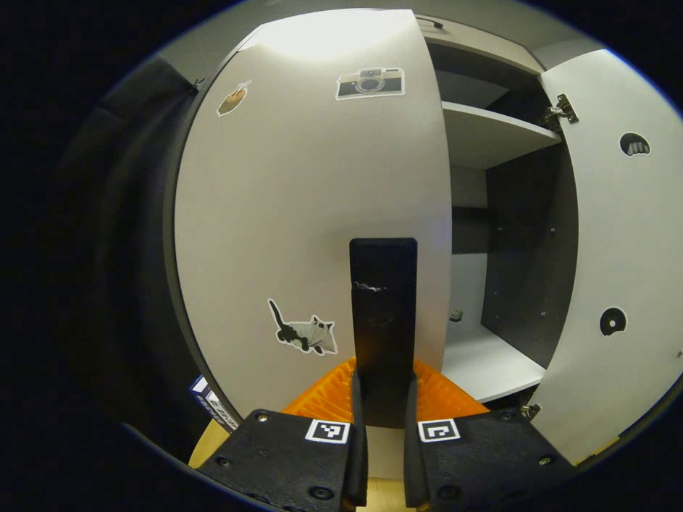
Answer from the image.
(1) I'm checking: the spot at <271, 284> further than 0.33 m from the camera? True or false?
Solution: False
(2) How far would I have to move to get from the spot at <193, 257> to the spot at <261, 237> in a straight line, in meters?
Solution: 0.067
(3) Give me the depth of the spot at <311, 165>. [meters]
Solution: 0.135
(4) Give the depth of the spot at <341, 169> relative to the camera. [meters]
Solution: 0.133
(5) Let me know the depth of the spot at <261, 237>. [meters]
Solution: 0.145
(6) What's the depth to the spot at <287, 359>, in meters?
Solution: 0.156
